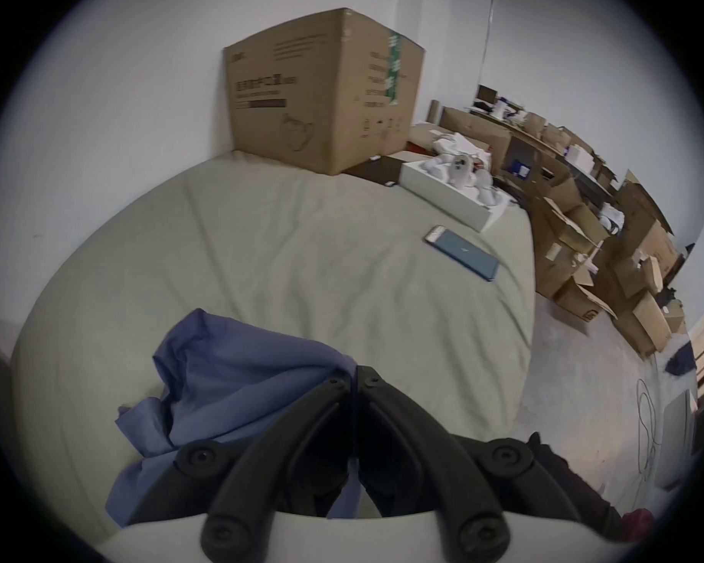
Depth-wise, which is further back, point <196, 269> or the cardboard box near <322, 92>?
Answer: The cardboard box near <322, 92>
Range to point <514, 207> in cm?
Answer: 61.6 centimetres
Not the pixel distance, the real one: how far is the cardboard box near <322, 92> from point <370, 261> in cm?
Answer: 47.3 centimetres
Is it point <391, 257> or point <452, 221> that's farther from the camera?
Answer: Point <452, 221>
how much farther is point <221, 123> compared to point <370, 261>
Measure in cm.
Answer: 29.4 centimetres
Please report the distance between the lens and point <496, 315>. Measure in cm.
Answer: 31.4 centimetres
